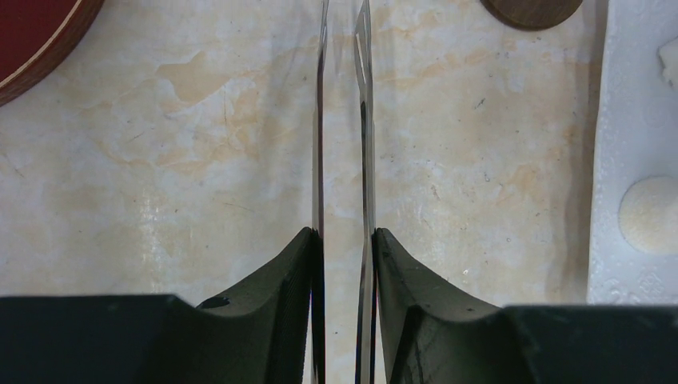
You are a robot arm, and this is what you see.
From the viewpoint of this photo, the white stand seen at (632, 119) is 25 centimeters away.
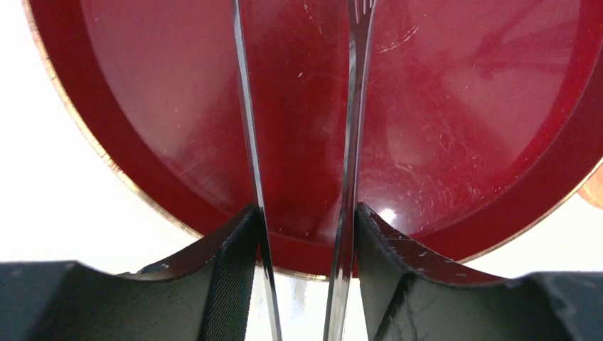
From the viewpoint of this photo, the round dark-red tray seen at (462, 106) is 17 centimeters away.
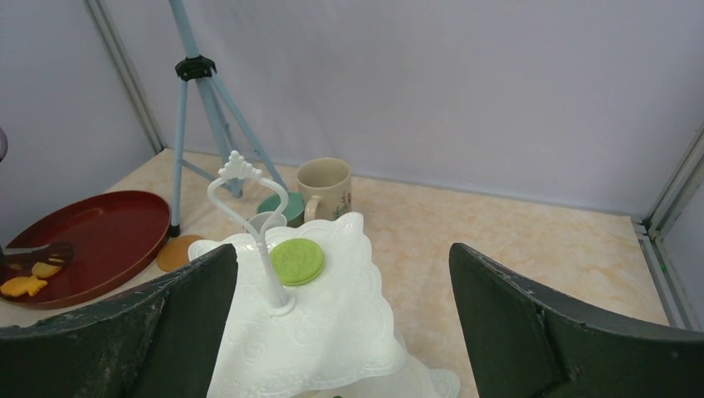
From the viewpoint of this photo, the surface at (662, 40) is 53 centimeters away.
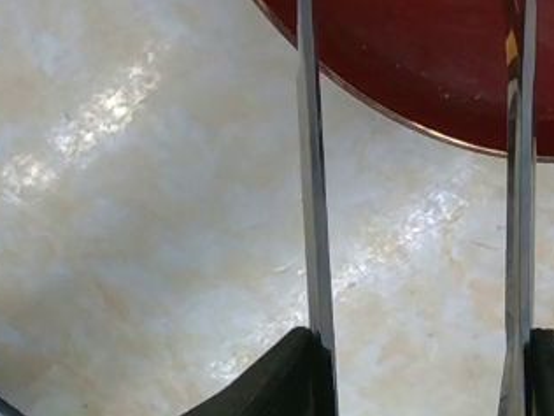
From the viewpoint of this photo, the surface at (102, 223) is 32 centimeters away.
